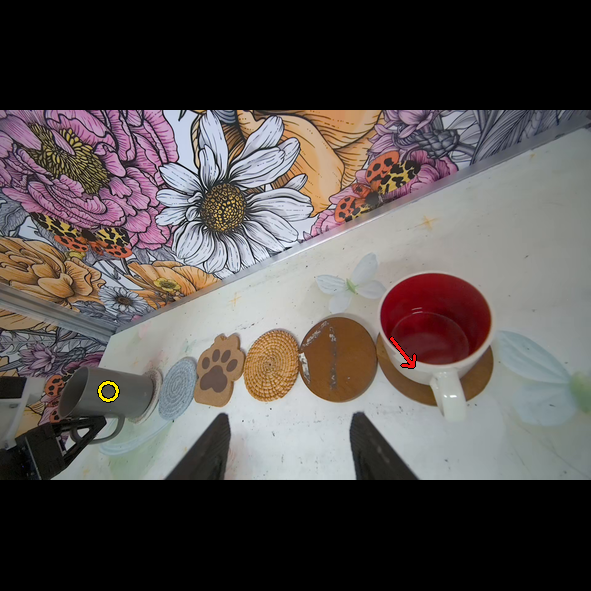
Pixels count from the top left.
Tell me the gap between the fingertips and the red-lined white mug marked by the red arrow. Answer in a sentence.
That's about 13.3 cm.
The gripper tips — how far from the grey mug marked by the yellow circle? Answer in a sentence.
Distance is 43.0 cm.
